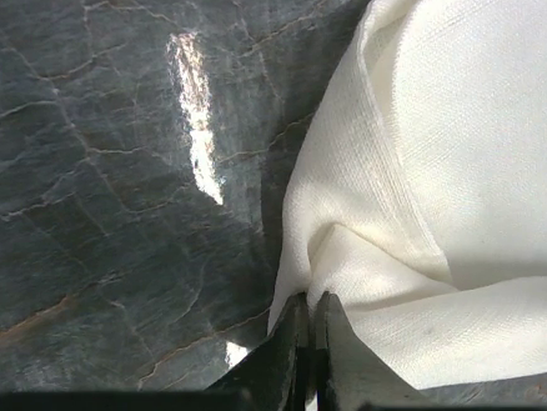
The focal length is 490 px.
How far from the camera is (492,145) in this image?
170mm

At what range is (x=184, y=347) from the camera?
0.143 m

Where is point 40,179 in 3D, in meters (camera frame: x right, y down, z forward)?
(-0.050, -0.005, 0.111)

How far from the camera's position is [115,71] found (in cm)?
11.1

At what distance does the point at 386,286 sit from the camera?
151mm

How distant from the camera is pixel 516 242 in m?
0.195

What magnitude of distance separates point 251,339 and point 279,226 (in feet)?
0.125

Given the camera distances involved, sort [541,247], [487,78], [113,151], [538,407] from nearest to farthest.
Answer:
[538,407] < [113,151] < [487,78] < [541,247]

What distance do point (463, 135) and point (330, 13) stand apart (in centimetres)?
6.5

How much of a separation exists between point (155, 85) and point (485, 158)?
0.381 feet

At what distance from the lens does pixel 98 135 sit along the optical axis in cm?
11.3

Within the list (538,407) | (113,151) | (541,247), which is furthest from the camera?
(541,247)

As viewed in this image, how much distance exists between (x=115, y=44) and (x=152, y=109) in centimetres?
1.5

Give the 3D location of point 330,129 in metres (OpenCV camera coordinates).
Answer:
(0.015, -0.020, 0.133)

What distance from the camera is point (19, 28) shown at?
0.330ft

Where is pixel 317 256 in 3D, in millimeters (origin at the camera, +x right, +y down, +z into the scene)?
(13, 15, 144)

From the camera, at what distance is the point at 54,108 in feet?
0.354

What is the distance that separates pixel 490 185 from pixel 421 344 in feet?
0.216

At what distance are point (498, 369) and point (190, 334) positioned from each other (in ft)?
0.390

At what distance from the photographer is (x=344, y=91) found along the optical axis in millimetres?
131

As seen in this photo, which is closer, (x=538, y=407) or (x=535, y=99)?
(x=538, y=407)

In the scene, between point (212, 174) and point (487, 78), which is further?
point (487, 78)

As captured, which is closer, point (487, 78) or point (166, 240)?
point (166, 240)
